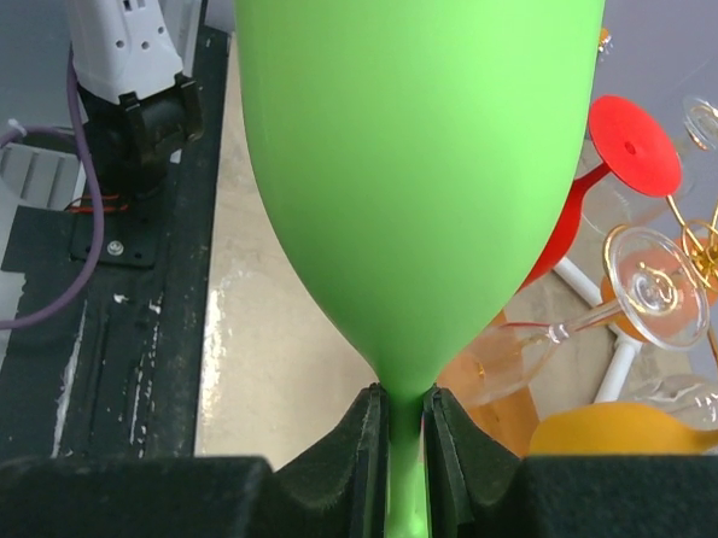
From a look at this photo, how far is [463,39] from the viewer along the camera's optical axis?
3.34 inches

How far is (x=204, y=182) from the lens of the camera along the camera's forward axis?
0.59 metres

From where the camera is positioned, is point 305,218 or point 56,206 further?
point 56,206

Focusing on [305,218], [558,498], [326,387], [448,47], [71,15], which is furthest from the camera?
[326,387]

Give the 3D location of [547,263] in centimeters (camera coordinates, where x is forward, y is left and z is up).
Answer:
(38.7, -14.4, 0.4)

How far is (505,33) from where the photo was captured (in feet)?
0.28

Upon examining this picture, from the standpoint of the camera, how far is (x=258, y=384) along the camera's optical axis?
512 millimetres

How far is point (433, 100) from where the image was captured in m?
0.09

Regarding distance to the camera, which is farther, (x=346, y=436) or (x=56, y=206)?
(x=56, y=206)

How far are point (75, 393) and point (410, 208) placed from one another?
0.45m

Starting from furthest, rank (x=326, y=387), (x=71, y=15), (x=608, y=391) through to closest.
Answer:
(x=608, y=391) > (x=326, y=387) > (x=71, y=15)

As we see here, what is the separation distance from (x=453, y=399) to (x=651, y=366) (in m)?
0.73

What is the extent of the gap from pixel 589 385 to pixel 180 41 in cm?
66.8

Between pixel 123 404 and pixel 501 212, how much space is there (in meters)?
0.45

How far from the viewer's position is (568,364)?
2.157 ft

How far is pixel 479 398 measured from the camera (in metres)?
0.40

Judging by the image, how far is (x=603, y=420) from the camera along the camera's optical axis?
341 millimetres

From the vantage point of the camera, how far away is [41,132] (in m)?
0.54

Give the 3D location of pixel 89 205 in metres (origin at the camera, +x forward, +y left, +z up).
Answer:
(0.520, 0.251, 0.059)

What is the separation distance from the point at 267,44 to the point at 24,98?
0.57 metres

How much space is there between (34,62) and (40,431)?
1.243 feet

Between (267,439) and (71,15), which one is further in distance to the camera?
(267,439)

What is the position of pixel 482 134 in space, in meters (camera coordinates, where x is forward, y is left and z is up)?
(0.091, -0.022, 0.024)
